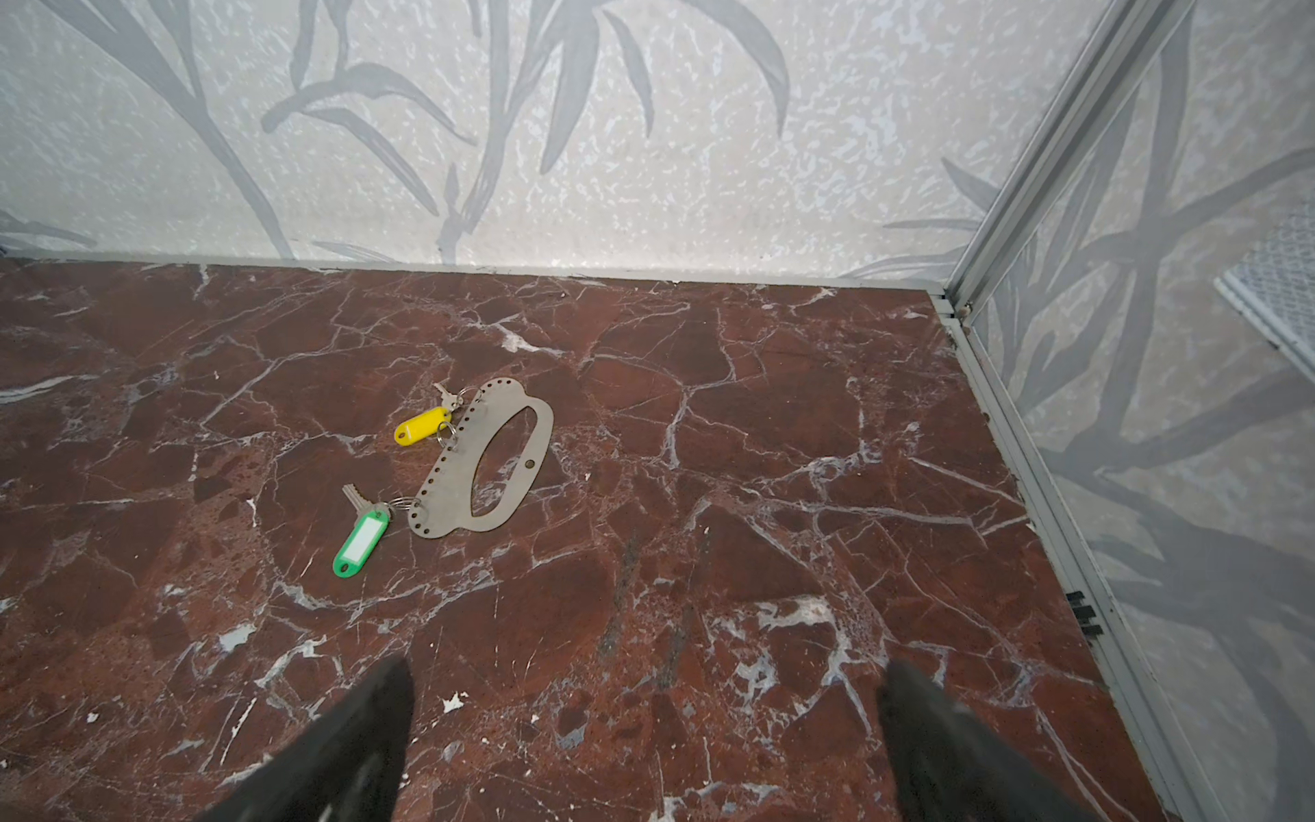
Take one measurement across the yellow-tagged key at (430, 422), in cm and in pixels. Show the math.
Physical span ≈ 5.1 cm
Endpoints: (395, 438), (451, 413)
Span in the image = √((451 − 395)² + (438 − 413)²) = 61 px
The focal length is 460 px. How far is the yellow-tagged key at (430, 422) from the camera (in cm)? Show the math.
Distance from the camera = focal length × physical span ÷ span in the image = 460 × 5.1 ÷ 61 = 38.5 cm
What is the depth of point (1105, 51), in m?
0.363
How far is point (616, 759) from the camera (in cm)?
26.7
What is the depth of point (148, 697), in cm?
28.7
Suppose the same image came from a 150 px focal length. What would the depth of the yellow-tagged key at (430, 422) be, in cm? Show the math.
Distance from the camera = focal length × physical span ÷ span in the image = 150 × 5.1 ÷ 61 = 12.5 cm
